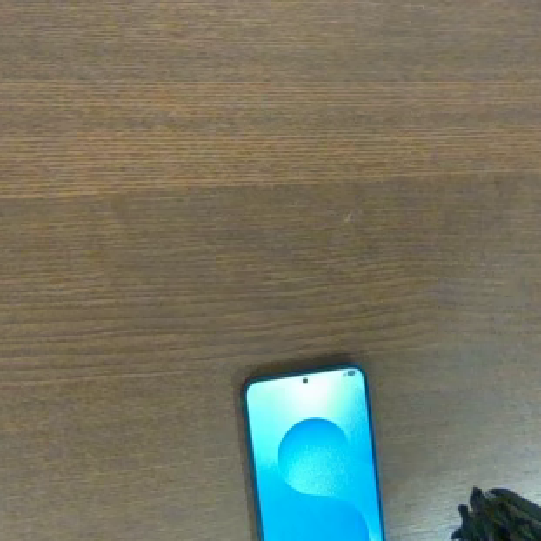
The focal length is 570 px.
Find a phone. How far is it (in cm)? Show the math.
Location: (307, 407)
Opposite edges: (257, 506), (378, 492)
Size in pixels = √((378 − 257)² + (506 − 492)²) = 122 px
True size ≈ 7.3 cm
Depth = focal length × true size ÷ size in pixels = 570 × 7.3 ÷ 122 = 34.1 cm
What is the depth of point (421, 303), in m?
0.351
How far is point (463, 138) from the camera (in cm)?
35.5
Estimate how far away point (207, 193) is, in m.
0.328
